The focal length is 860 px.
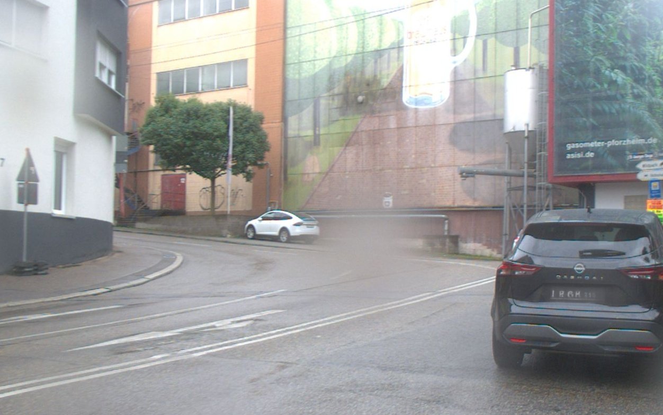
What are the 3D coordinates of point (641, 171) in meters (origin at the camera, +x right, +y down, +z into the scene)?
(11.20, -1.24, 30.96)

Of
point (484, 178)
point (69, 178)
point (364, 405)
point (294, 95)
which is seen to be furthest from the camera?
point (294, 95)

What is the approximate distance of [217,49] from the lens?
60.0 m

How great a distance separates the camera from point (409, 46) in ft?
168

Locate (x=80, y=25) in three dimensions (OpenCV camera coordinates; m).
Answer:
(-7.04, -4.88, 24.10)

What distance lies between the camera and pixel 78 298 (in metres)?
18.0

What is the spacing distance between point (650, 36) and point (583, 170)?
5.67 m

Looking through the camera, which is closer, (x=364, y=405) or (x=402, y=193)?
(x=364, y=405)

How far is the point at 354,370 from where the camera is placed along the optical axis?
8.62 metres

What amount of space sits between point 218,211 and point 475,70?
2067 cm

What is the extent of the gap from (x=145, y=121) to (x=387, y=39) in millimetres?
15475

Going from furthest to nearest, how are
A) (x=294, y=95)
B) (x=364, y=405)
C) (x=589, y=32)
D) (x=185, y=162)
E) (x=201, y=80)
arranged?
(x=201, y=80) > (x=294, y=95) > (x=185, y=162) > (x=589, y=32) > (x=364, y=405)

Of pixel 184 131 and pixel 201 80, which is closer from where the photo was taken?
pixel 184 131

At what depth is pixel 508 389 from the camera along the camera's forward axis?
7.73 meters

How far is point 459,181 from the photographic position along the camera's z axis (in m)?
48.7

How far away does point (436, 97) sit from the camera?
49763mm

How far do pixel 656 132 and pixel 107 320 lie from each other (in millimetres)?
26823

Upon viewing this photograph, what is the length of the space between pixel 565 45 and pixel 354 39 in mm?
19330

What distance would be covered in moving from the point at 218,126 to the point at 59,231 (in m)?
26.7

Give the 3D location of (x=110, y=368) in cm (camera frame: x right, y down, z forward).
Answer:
(-223, 154, 861)

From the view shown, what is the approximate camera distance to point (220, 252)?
32389 millimetres

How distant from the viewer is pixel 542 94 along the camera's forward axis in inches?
1688

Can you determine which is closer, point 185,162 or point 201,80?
point 185,162
